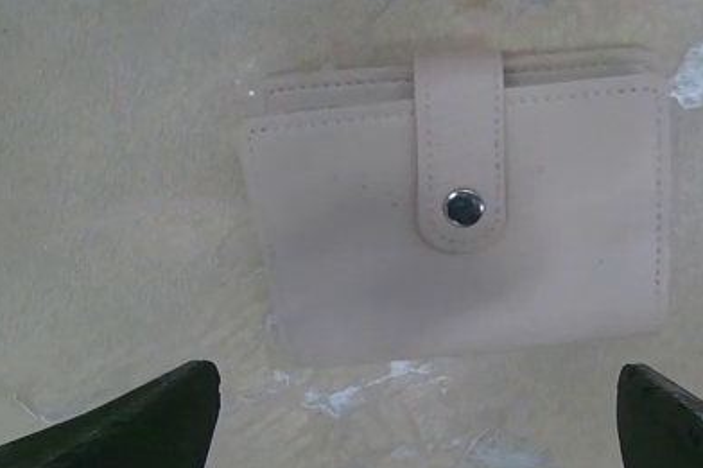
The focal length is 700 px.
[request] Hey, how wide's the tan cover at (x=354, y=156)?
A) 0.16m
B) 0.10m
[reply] B)
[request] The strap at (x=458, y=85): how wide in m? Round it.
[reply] 0.02m.
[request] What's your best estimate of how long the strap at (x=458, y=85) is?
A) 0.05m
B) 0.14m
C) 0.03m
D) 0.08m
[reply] A)
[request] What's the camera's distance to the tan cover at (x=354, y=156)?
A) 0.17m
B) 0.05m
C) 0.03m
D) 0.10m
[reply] A)
